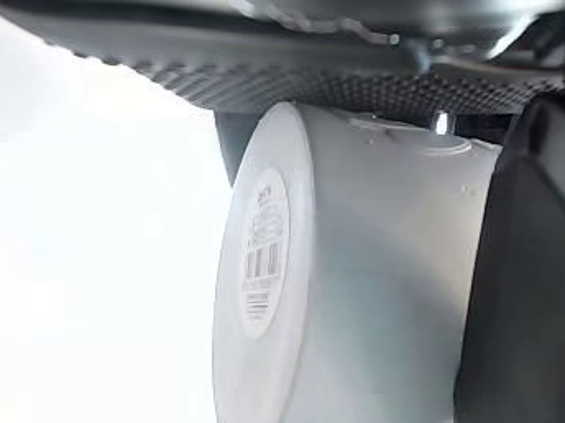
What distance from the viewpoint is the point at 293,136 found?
0.081 m

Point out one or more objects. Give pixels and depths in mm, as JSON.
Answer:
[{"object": "cup", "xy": [347, 284], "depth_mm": 69}]

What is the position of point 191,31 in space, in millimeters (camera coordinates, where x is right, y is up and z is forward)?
(-10, 20, 60)

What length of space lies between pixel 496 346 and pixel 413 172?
1.19 inches

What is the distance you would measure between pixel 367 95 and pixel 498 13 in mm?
32

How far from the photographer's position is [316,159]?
74mm

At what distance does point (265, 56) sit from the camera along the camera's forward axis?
63mm

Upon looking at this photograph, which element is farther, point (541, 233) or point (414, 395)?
point (414, 395)

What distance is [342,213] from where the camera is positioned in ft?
0.233

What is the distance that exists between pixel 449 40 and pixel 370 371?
0.046 meters

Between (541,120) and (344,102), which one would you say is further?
(344,102)

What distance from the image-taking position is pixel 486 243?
6.2cm

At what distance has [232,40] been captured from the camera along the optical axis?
6.0cm

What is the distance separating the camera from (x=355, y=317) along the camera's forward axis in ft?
0.227

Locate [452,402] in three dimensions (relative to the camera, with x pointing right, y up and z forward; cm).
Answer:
(2.6, -3.0, 7.1)

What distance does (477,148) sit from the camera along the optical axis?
83mm

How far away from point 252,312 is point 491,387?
0.141 ft
